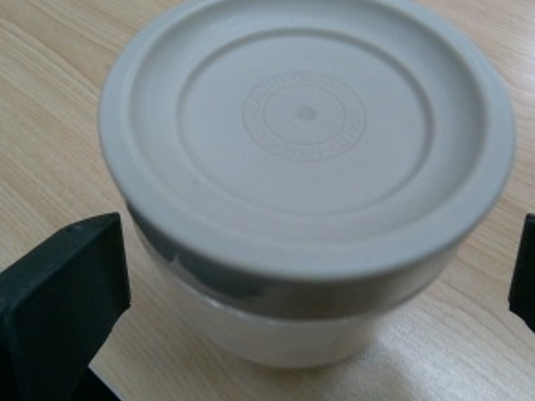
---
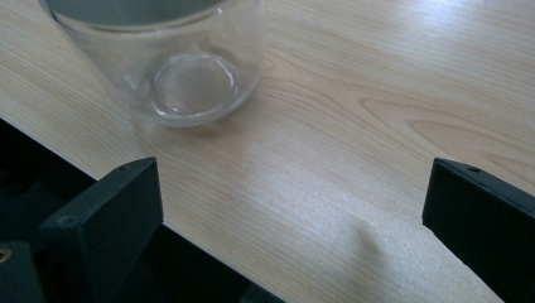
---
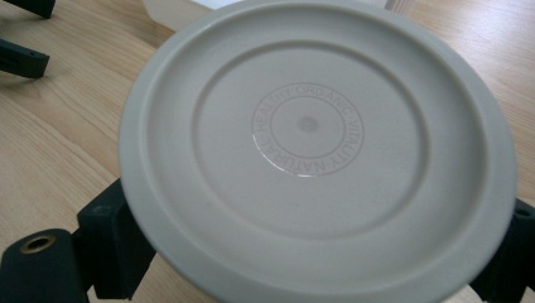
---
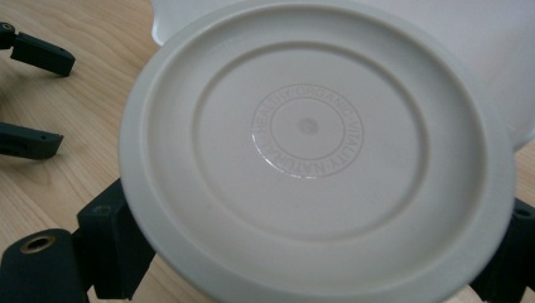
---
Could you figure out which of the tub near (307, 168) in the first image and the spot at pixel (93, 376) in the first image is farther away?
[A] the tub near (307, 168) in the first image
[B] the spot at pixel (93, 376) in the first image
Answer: [B] the spot at pixel (93, 376) in the first image
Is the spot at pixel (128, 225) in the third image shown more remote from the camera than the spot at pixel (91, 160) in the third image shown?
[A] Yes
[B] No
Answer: [B] No
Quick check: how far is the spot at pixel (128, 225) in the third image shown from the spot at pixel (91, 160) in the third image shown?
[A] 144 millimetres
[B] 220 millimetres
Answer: [A] 144 millimetres
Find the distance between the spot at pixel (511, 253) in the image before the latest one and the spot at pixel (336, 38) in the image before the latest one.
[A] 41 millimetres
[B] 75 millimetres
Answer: [B] 75 millimetres
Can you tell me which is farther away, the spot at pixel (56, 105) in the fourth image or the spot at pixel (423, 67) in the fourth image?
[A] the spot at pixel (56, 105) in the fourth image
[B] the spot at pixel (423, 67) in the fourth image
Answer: [A] the spot at pixel (56, 105) in the fourth image
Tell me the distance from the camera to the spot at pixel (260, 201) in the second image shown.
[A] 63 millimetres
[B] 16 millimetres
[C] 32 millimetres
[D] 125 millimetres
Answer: [D] 125 millimetres
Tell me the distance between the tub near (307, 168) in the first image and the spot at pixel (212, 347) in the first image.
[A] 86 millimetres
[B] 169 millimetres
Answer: [A] 86 millimetres
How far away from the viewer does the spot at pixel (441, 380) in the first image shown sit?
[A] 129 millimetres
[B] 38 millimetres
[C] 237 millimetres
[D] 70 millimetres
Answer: [A] 129 millimetres
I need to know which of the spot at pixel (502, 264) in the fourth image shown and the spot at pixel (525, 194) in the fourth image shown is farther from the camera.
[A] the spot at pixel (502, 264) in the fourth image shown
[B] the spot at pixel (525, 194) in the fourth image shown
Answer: [B] the spot at pixel (525, 194) in the fourth image shown
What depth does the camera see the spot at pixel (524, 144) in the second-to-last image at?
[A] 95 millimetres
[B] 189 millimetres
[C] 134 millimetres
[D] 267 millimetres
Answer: [B] 189 millimetres
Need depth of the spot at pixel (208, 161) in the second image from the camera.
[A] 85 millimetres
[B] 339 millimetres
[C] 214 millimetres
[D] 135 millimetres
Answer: [D] 135 millimetres
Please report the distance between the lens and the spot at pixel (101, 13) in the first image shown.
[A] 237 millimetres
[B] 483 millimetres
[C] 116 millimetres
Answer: [A] 237 millimetres
